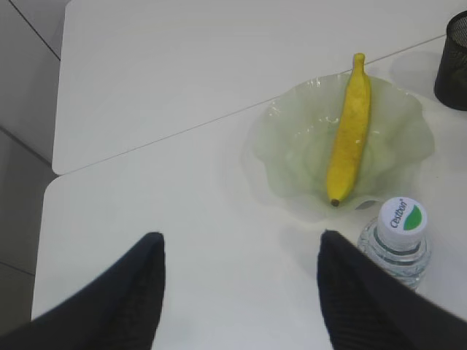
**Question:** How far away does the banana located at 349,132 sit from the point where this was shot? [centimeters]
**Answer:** Somewhere near 48 centimeters.

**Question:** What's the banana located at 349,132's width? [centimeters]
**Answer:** Just about 4 centimeters.

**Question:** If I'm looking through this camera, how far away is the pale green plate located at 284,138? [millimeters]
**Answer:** Maybe 518 millimeters.

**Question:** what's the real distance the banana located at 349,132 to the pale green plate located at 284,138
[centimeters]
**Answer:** I get 9 centimeters.

